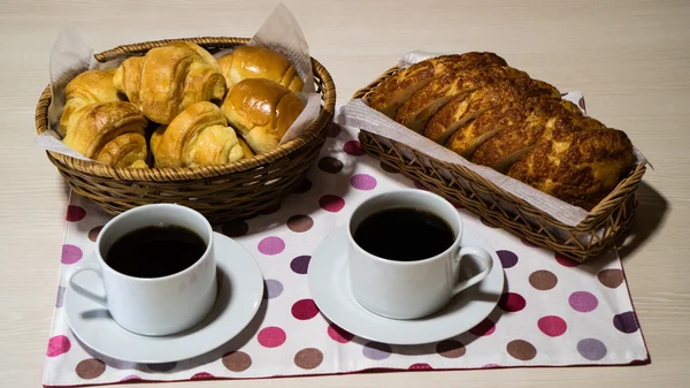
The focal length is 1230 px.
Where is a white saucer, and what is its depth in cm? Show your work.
Pixel: (182, 343)
Edges: (81, 339), (262, 290)
Size in the image = sqrt((262 - 81)^2 + (339 - 290)^2) = 188 px
Real size ≈ 14.6 cm
Distance from the camera = focal length * real size / size in the image = 1230 * 14.6 / 188 = 95.5 cm
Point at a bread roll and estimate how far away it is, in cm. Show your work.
Pixel: (170, 80)
Edges: (115, 86), (221, 74)
Size in the image = sqrt((221 - 115)^2 + (86 - 74)^2) = 107 px
Real size ≈ 9.4 cm
Distance from the camera = focal length * real size / size in the image = 1230 * 9.4 / 107 = 108.1 cm
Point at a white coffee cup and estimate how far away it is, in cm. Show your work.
Pixel: (153, 291)
Edges: (73, 273), (215, 279)
Size in the image = sqrt((215 - 73)^2 + (279 - 273)^2) = 142 px
Real size ≈ 10.8 cm
Distance from the camera = focal length * real size / size in the image = 1230 * 10.8 / 142 = 93.5 cm
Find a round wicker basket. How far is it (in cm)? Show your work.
Pixel: (208, 180)
Edges: (59, 170), (319, 150)
Size in the image = sqrt((319 - 59)^2 + (170 - 150)^2) = 261 px
Real size ≈ 22.0 cm
Distance from the camera = focal length * real size / size in the image = 1230 * 22.0 / 261 = 103.7 cm
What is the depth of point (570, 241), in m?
1.014
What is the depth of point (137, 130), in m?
1.075
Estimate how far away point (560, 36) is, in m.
1.349
